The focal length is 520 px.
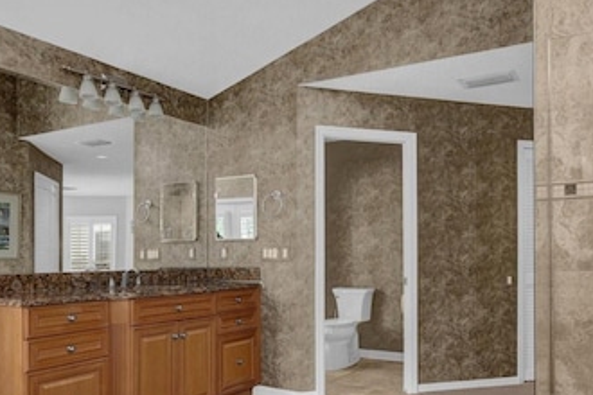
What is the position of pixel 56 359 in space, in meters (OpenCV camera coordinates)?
(-1.19, 0.82, 2.68)

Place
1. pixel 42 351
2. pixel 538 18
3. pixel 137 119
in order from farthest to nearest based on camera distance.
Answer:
pixel 137 119 → pixel 42 351 → pixel 538 18

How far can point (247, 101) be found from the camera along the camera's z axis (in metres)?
4.29

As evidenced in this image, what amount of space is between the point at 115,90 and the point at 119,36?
1.13ft

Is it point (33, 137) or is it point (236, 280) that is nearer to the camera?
point (33, 137)

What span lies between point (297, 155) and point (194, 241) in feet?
3.62

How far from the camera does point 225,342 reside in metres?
3.59

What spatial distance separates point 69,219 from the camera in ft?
11.2

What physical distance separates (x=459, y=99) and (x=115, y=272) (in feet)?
9.47

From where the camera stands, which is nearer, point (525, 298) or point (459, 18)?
point (459, 18)

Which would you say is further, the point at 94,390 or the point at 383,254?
the point at 383,254

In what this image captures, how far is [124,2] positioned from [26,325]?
6.14ft

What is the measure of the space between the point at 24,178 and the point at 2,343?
97cm

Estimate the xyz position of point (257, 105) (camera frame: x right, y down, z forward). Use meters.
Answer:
(-0.28, -0.69, 4.22)

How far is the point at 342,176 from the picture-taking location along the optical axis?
602cm

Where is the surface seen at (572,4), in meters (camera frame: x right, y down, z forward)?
(1.12, -0.77, 2.10)

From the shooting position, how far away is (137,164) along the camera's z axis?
155 inches

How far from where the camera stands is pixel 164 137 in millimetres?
4149

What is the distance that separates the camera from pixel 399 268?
556 cm

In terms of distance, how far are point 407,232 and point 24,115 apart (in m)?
2.64

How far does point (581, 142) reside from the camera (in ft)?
6.61

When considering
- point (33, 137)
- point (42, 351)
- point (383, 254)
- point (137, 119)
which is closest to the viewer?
point (42, 351)

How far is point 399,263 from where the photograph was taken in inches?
219
